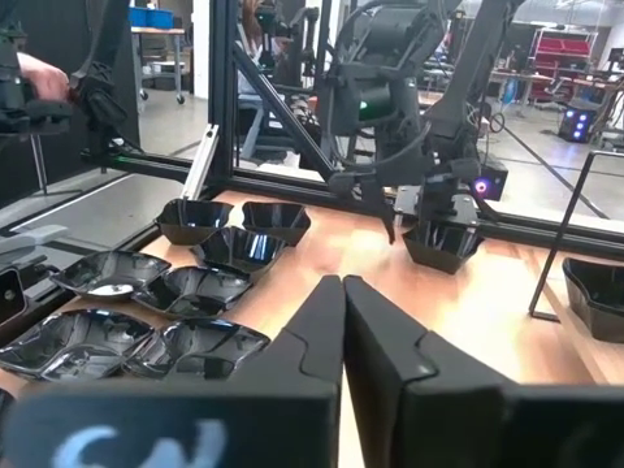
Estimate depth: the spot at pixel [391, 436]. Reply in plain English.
From where the picture was taken, the spot at pixel [391, 436] is about 6.9cm away.
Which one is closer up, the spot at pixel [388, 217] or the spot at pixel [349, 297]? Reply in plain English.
Out of the spot at pixel [388, 217] and the spot at pixel [349, 297], closest to the camera is the spot at pixel [349, 297].
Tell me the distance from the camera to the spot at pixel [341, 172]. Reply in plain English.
From the viewpoint of this photo, the spot at pixel [341, 172] is 54.2cm away.
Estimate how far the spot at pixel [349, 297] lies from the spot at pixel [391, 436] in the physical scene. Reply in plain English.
The direct distance between the spot at pixel [391, 436] and the spot at pixel [349, 297] works out to 3.1cm.
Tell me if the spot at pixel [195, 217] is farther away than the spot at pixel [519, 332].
Yes
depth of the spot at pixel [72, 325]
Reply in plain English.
The z-distance from the camera to the spot at pixel [72, 325] is 30.8cm.
